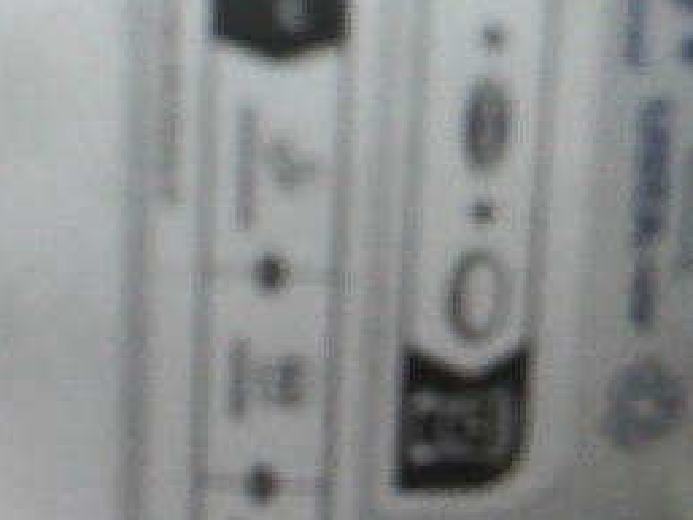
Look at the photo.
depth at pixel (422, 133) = 0.062 m
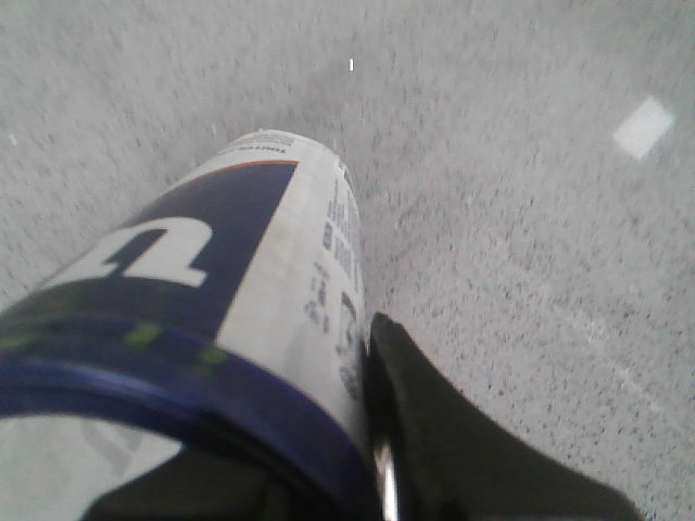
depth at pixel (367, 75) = 0.327 m
